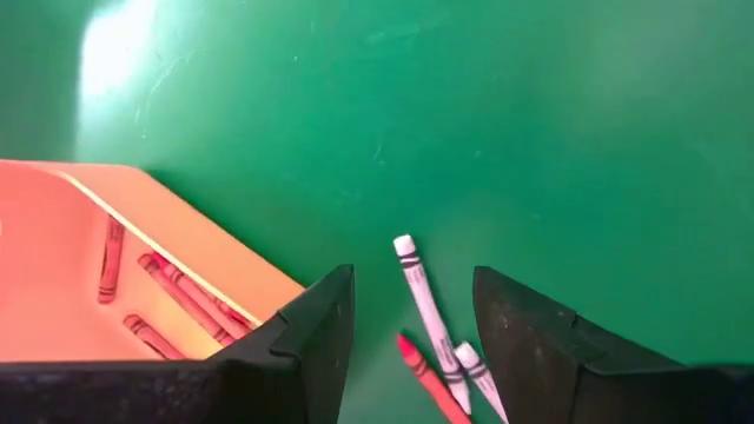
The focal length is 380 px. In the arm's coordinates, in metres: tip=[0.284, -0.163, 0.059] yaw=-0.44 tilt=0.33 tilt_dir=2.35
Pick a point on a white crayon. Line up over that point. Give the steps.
White crayon: at (404, 243)
Going straight down, the gripper lands at: (449, 223)
Gap right in the image ≈ -0.020 m
Gap up in the image ≈ -0.011 m
Image right, in the arm's axes = (cos(yaw), sin(yaw)) = (cos(-0.44), sin(-0.44)) = (0.905, -0.426)
Image up, in the arm's axes = (-sin(yaw), cos(yaw)) = (0.426, 0.905)
Move = gap right × image right + gap up × image up = -0.020 × (0.905, -0.426) + (-0.011) × (0.426, 0.905) = (-0.023, -0.001) m
Target = tip + move = (0.284, -0.163) + (-0.023, -0.001) = (0.261, -0.164) m
Length of the move = √((-0.023)² + (-0.001)²) = 0.023 m
Lined up before the move (within 0.02 m)? 0.023 ≥ 0.02, so no
